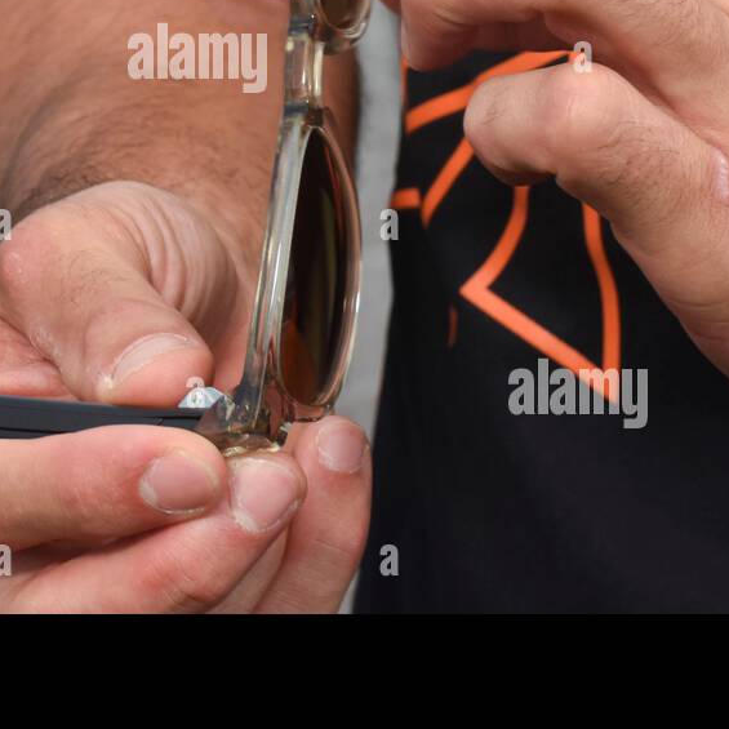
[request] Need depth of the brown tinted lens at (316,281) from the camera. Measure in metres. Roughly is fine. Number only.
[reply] 0.56
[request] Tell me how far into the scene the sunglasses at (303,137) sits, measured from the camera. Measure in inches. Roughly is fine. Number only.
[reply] 22
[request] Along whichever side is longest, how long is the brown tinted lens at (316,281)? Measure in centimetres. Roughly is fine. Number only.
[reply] 5
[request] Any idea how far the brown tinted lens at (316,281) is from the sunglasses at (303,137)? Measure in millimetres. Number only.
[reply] 28
